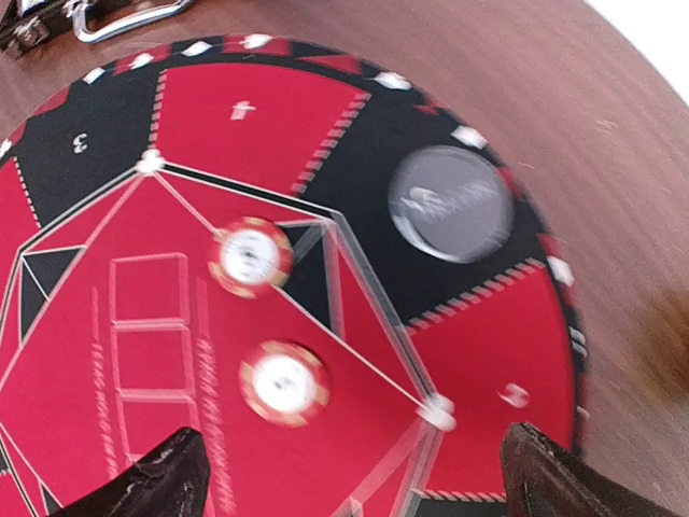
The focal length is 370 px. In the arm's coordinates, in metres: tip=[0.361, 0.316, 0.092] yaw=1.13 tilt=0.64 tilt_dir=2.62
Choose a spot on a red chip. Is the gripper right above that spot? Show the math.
Red chip: pixel (250, 255)
Going straight down, the gripper lands at: (345, 405)
Gap right in the picture ~ -0.047 m
Gap up in the picture ~ 0.073 m
Picture right, in the arm's axes = (cos(yaw), sin(yaw)) = (cos(1.13), sin(1.13)) = (0.427, 0.904)
Picture up, in the arm's axes = (-sin(yaw), cos(yaw)) = (-0.904, 0.427)
Move = gap right * picture right + gap up * picture up = -0.047 * (0.427, 0.904) + 0.073 * (-0.904, 0.427) = (-0.086, -0.011) m
Target = tip + move = (0.361, 0.316) + (-0.086, -0.011) = (0.275, 0.305) m
Distance to move = sqrt((-0.086)**2 + (-0.011)**2) = 0.087 m
Lined up (within 0.02 m)? 0.087 >= 0.02, so no
